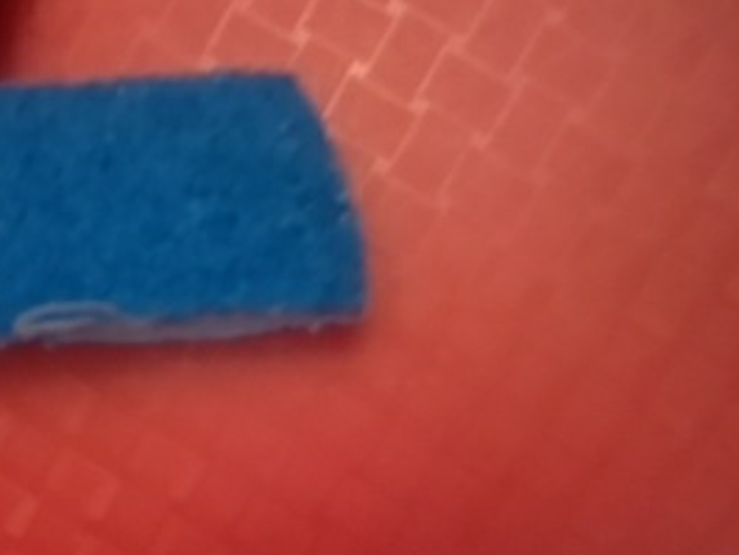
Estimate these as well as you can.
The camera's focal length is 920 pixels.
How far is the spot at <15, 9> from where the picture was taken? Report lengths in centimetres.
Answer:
~11.3 cm
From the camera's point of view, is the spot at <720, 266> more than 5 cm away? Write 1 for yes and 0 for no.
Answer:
1
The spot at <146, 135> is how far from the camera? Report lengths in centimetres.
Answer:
~9.0 cm
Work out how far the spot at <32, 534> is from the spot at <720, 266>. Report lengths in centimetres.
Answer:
~9.0 cm
